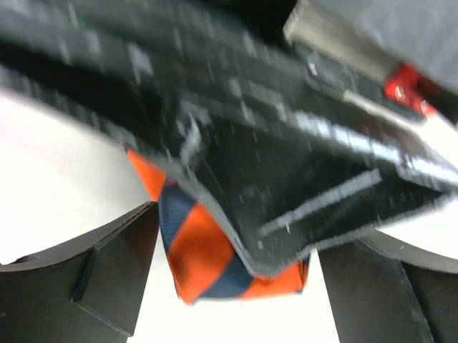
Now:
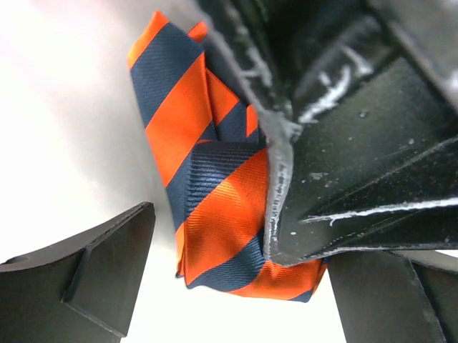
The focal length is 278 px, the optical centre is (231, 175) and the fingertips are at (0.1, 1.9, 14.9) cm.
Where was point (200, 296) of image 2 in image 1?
[200, 310]
